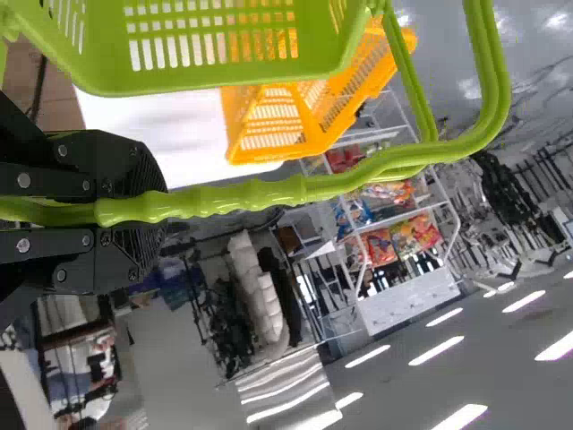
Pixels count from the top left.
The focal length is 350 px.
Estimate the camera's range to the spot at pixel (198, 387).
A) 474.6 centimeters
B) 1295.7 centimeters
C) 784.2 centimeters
A
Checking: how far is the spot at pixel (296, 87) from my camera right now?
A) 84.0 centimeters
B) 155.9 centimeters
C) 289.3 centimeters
A
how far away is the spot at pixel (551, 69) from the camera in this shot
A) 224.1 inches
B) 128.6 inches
B
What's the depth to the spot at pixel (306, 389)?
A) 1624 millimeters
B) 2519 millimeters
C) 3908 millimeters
C
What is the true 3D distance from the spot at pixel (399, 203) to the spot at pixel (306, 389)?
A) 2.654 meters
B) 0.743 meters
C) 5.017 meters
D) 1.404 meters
A
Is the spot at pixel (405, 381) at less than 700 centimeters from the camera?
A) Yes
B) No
A
